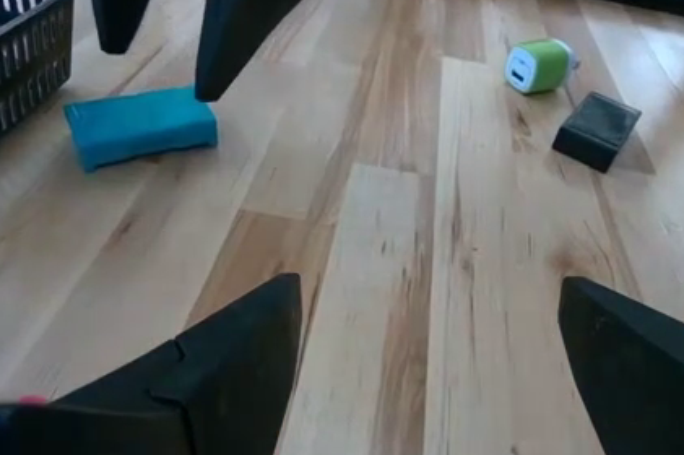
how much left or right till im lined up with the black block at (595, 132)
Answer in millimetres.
Right by 110 millimeters.
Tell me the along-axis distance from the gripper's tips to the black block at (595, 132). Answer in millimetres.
206 millimeters.
